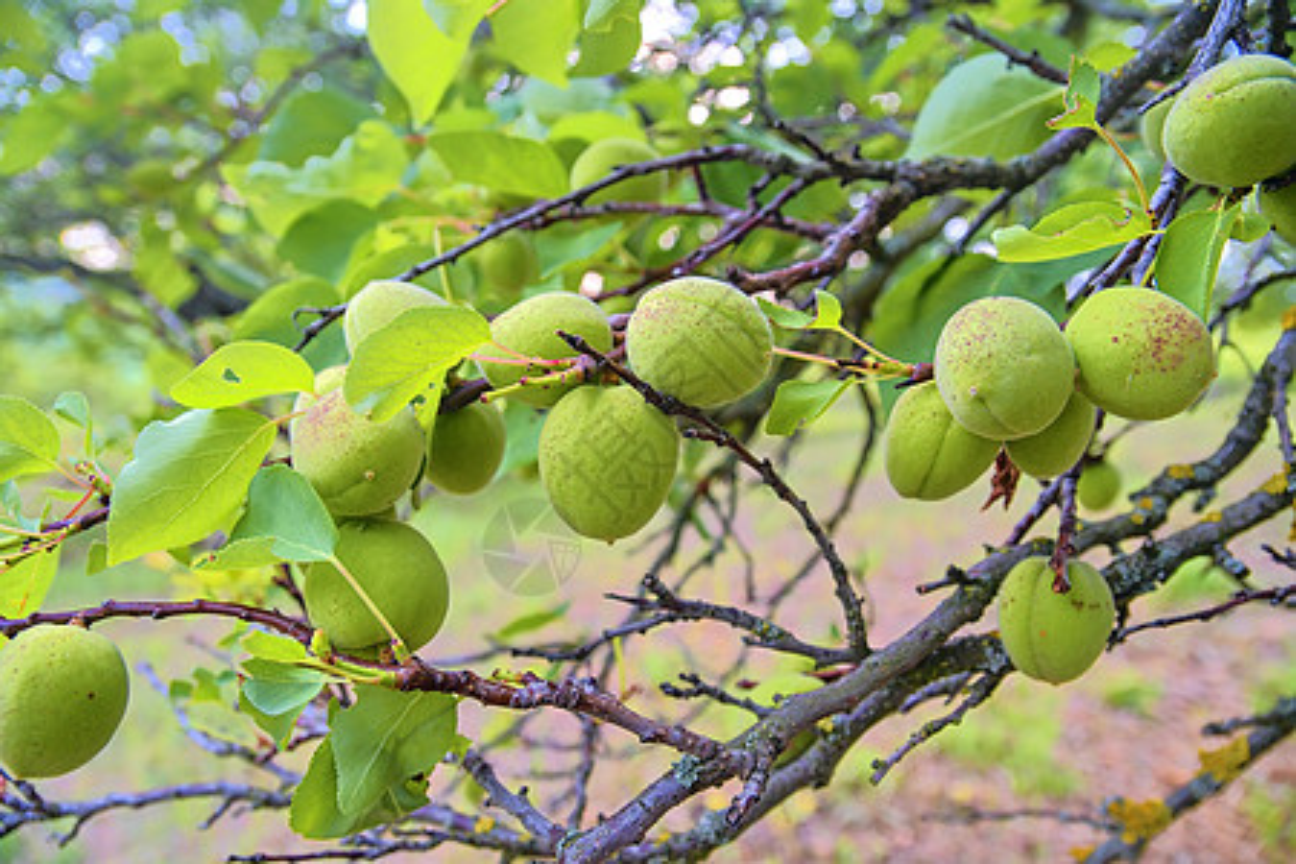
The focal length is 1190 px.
Which has the lower depth value, the cluster of green fruit at (1041, 384) or the green leaf at (324, 177)?
Answer: cluster of green fruit
Quick one: depth of the green apricot at (606, 459) in metres? Just the number.
Answer: 0.298
Estimate the distance from the camera to the fruit stem at (372, 609). Give it in metres. Just the number.
Answer: 0.296
